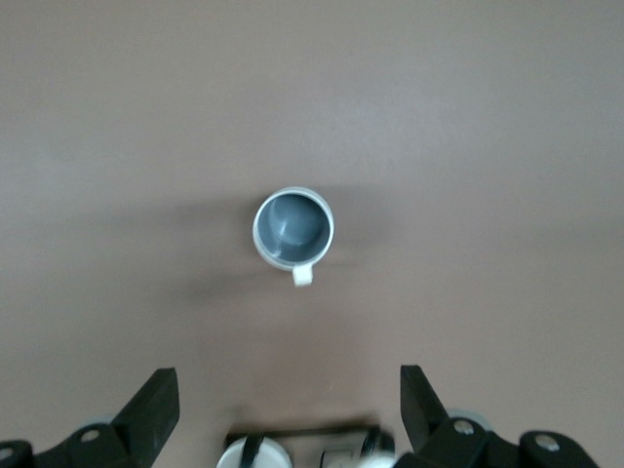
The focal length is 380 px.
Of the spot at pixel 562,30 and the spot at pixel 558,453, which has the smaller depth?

the spot at pixel 558,453

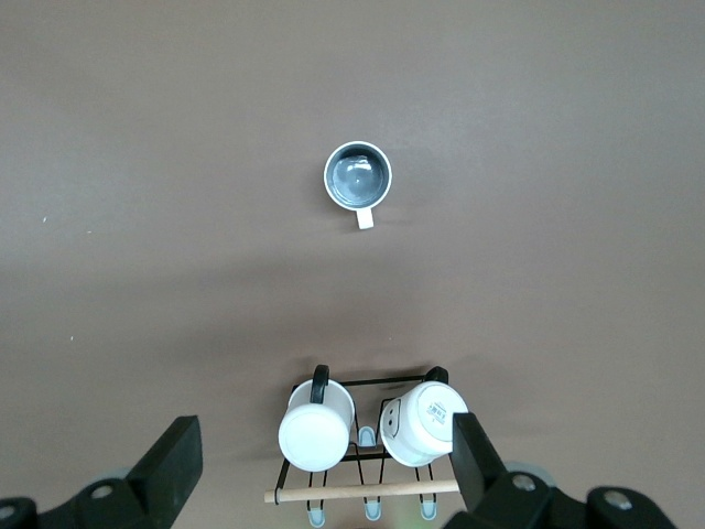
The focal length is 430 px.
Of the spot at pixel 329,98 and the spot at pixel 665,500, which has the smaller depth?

the spot at pixel 329,98

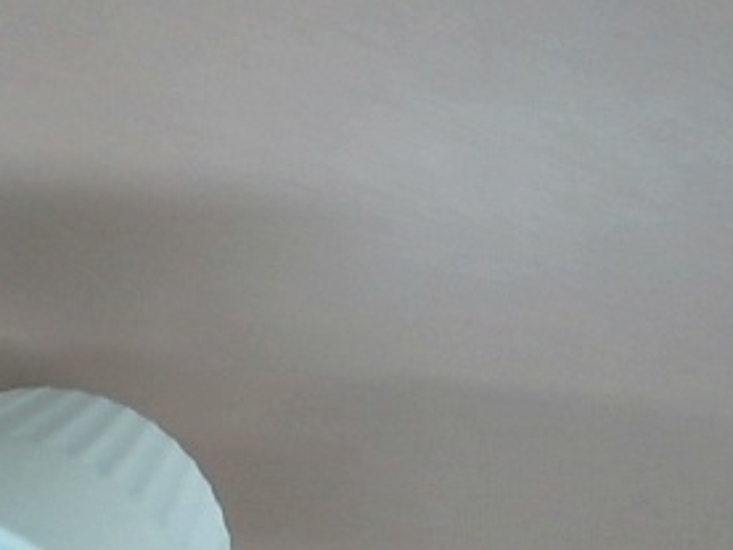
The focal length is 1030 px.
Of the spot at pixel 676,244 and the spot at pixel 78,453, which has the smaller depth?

the spot at pixel 78,453

